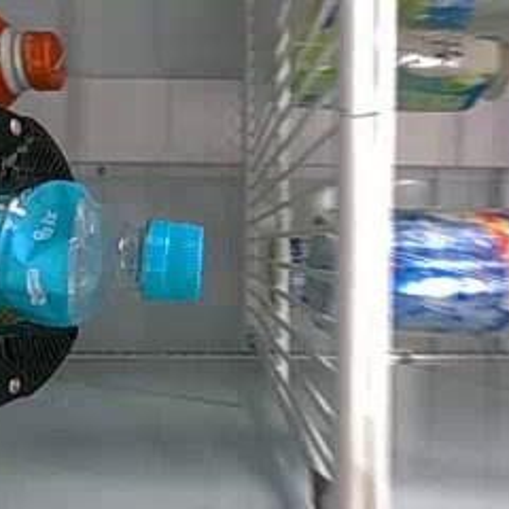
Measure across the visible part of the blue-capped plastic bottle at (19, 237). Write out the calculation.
True size ≈ 4.5 cm
Endpoints: (19, 191), (19, 319)
Size in pixels = 319 − 191 = 128 px
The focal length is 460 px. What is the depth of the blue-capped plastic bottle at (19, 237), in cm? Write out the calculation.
Distance = focal length × true size / size in pixels = 460 × 4.5 / 128 = 16.2 cm
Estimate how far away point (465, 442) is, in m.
0.250
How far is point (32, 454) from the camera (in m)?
0.234
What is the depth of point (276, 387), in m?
0.306
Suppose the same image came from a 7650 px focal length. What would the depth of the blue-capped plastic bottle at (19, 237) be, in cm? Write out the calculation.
Distance = focal length × true size / size in pixels = 7650 × 4.5 / 128 = 268.9 cm
